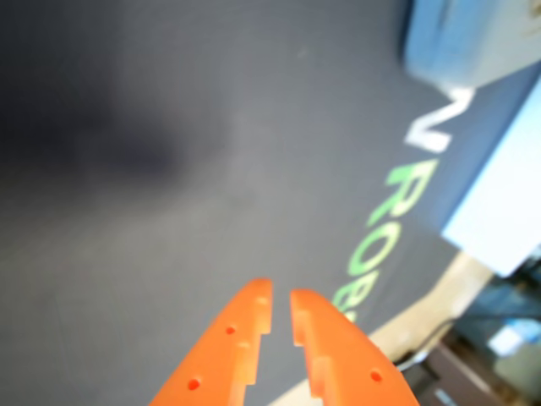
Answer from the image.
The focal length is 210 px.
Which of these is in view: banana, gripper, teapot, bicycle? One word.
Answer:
Gripper
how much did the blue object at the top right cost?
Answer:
Can't tell the price of the blue object from a photo.
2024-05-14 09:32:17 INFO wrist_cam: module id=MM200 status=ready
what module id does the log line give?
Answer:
The module id is MM200.
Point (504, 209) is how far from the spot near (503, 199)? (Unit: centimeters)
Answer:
1.5 centimeters
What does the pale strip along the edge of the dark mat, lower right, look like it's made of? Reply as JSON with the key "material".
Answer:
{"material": "wood"}
